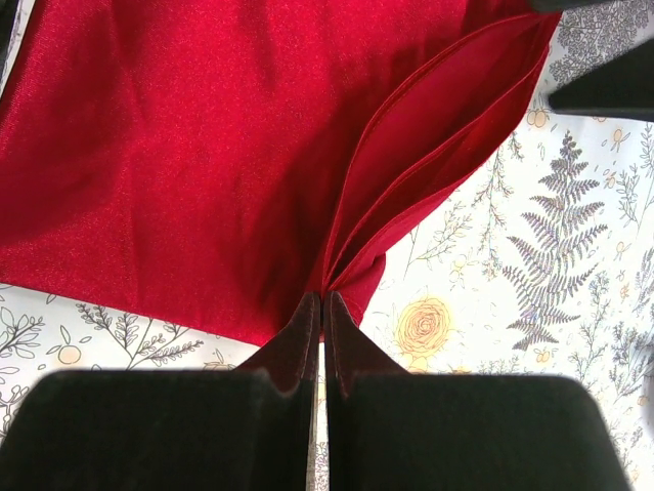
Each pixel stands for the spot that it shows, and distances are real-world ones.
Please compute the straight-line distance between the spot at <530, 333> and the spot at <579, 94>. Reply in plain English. Looks like 16.7cm.
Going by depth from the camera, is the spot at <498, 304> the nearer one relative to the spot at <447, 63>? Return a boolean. false
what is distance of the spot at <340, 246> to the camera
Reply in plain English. 20.0cm, roughly.
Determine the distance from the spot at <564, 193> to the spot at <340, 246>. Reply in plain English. Approximately 18.3cm.
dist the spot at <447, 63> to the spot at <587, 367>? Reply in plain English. My estimate is 28.1cm.
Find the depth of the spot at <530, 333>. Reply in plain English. Maybe 29.7cm.
